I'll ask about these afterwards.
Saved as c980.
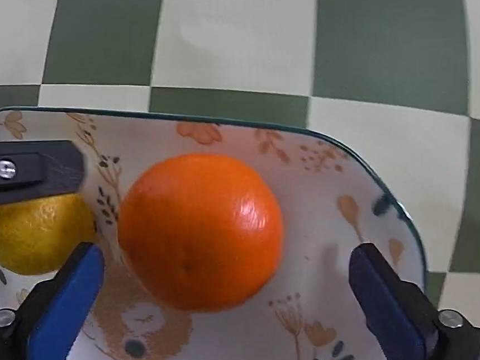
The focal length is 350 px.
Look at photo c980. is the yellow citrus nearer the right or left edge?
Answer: left
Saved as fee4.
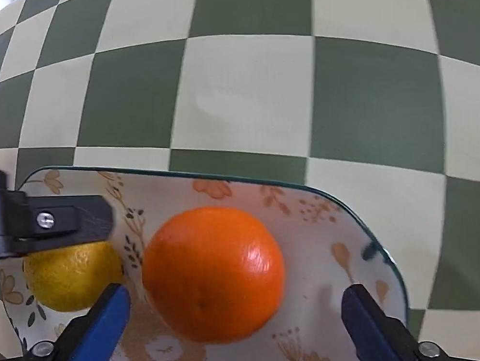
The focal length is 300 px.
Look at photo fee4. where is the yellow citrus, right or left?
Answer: left
